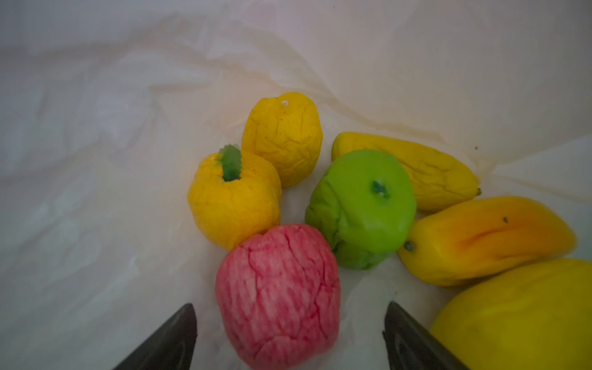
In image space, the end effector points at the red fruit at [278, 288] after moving up.
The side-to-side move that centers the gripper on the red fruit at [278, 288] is 0.006 m left.
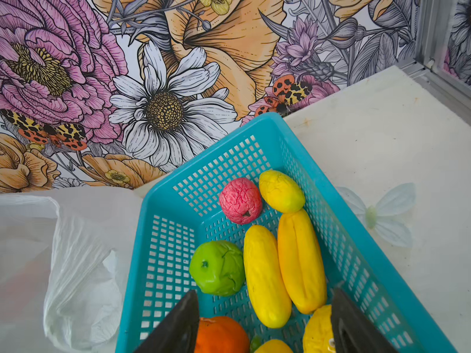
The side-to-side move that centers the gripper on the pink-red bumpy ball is 0.037 m left.
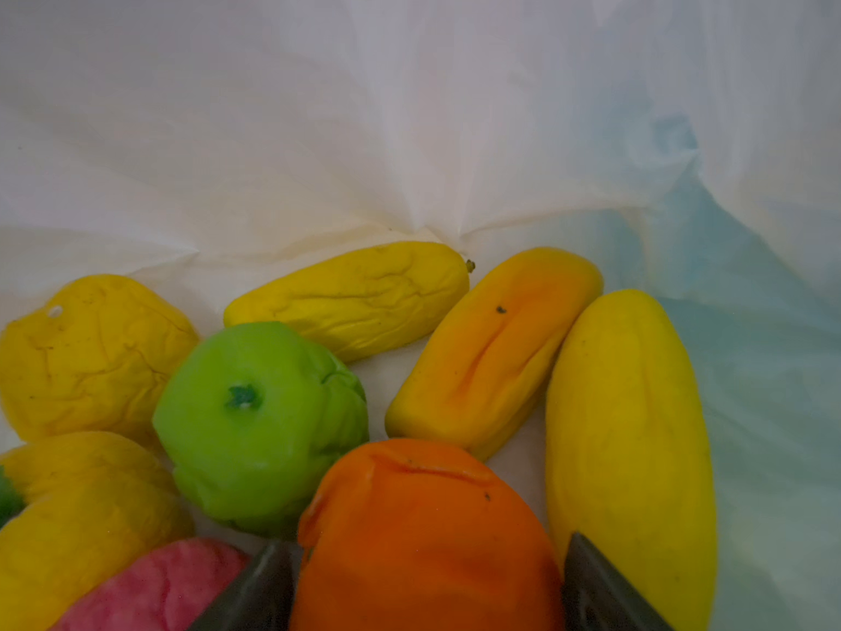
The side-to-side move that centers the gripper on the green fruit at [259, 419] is 0.051 m left.
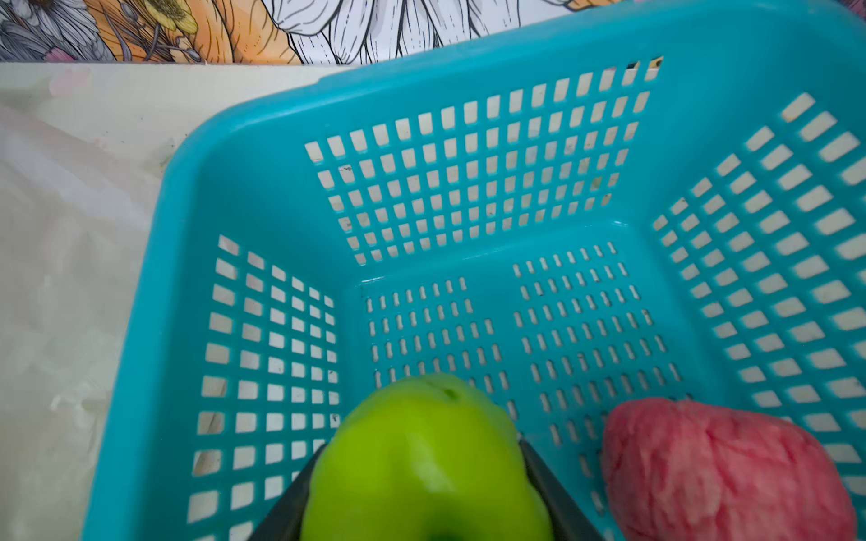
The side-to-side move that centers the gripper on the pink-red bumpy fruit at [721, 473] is 0.097 m right.
